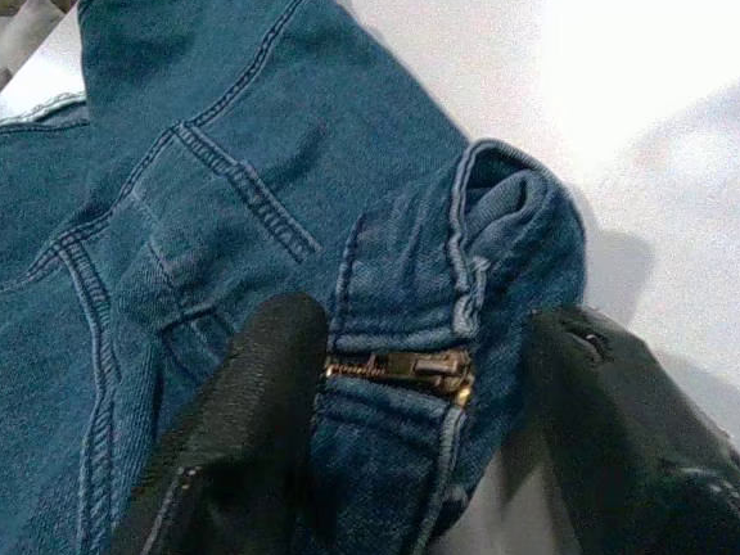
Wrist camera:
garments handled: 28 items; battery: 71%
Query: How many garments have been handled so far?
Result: 28 garments have been handled so far.
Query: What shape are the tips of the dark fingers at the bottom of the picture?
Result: They are blunt, with rounded ends.
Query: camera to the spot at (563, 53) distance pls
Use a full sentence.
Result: From the lens, the spot at (563, 53) is about 143 mm away.
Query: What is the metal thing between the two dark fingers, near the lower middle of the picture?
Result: It is a brass-coloured zipper.
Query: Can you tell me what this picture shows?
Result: Two dark gripper fingers are positioned around the zipped part of a blue denim garment lying on a white surface.
